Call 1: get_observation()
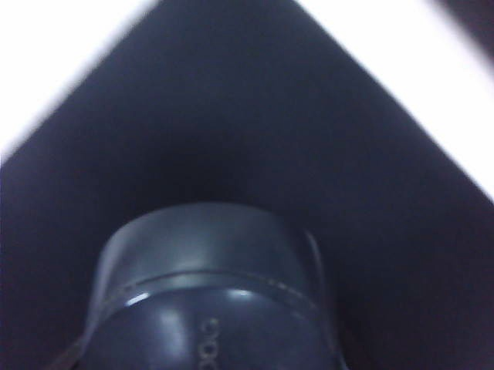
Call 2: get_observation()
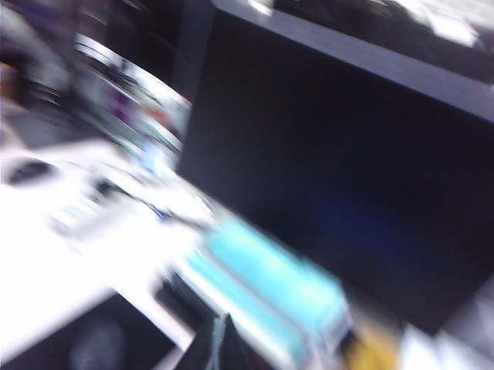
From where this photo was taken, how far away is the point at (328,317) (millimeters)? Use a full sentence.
The point at (328,317) has a depth from the camera of 571 mm.
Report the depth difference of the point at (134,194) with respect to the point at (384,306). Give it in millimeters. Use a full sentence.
The range offset of the point at (134,194) beyond the point at (384,306) is 383 mm.
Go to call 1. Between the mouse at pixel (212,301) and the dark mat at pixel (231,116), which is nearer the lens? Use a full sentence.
The dark mat at pixel (231,116) and the mouse at pixel (212,301) differ in depth, and the closer of them is the mouse.
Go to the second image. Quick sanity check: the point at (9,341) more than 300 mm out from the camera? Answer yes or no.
yes
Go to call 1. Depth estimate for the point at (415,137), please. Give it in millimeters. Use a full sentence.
The distance between the camera and the point at (415,137) comes out to 124 mm.
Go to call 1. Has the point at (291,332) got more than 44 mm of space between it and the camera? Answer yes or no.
yes
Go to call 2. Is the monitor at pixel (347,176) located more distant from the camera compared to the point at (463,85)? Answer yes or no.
yes
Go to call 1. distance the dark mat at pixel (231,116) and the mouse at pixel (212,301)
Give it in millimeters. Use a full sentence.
Measured point to point, the dark mat at pixel (231,116) and the mouse at pixel (212,301) are 73 mm apart.
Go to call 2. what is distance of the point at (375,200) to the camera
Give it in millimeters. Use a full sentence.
The estimated depth of the point at (375,200) from the camera is 435 mm.
